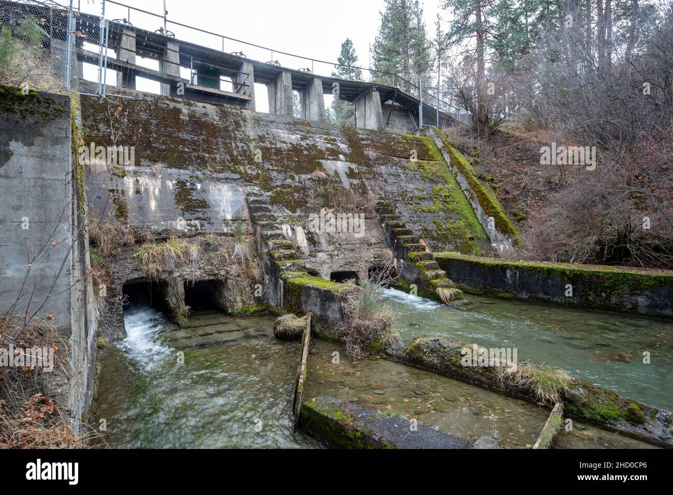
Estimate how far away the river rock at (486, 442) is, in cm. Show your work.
Edge pixels: (471, 446), (500, 446)
Physical span: about 26.5 cm
Apparent span = 500 - 471 = 29 px
Focal length: about 360 px
Depth = focal length * physical span / apparent span = 360 * 26.5 / 29 = 329.0 cm
